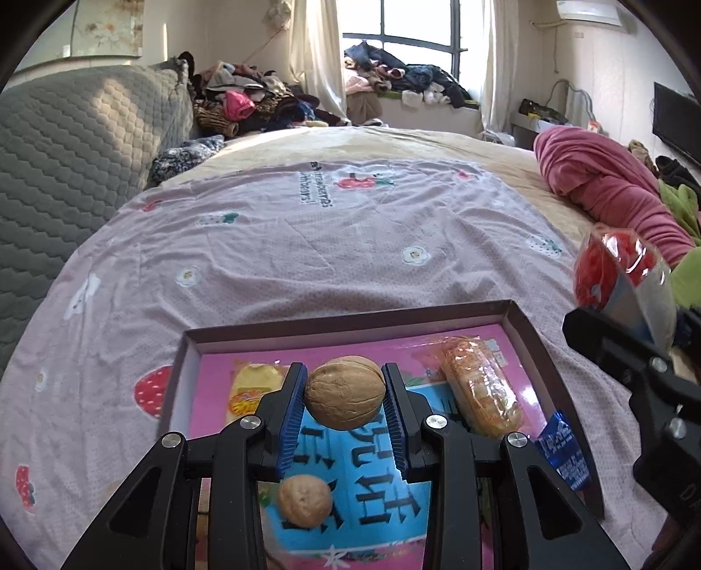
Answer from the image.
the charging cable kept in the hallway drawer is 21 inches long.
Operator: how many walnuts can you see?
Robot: two walnuts
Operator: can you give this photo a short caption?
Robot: a gripper holds up a nut over a shallow tray of snacks on a messy bed.
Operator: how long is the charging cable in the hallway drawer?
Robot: 21 inches
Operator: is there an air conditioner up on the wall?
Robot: yes, there's a white one near the top right.
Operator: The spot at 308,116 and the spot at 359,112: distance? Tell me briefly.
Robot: Roughly 0.791 m.
